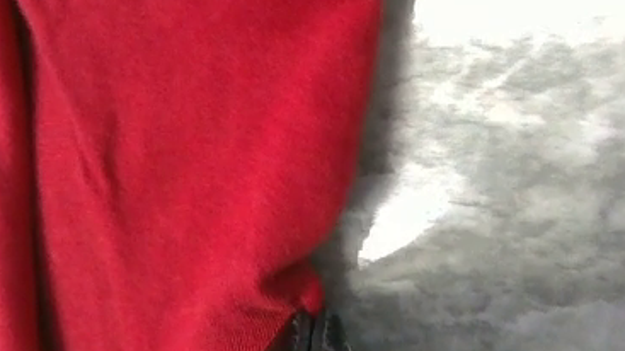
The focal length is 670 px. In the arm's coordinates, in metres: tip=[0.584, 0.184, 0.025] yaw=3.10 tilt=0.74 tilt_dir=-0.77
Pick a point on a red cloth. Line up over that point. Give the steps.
Red cloth: at (89, 55)
Spot straight below the gripper: (318, 327)
Gap right in the image ≈ -0.062 m
Gap up in the image ≈ 0.055 m
Image right, in the arm's axes = (cos(yaw), sin(yaw)) = (cos(3.10), sin(3.10)) = (-0.999, 0.042)
Image up, in the arm's axes = (-sin(yaw), cos(yaw)) = (-0.042, -0.999)
Move = gap right × image right + gap up × image up = -0.062 × (-0.999, 0.042) + 0.055 × (-0.042, -0.999) = (0.060, -0.058) m
New position = tip + move = (0.584, 0.184) + (0.060, -0.058) = (0.644, 0.126) m
Distance to move = √(0.060² + (-0.058)²) = 0.083 m
Lined up before moving (within 0.02 m)? 0.083 ≥ 0.02, so no
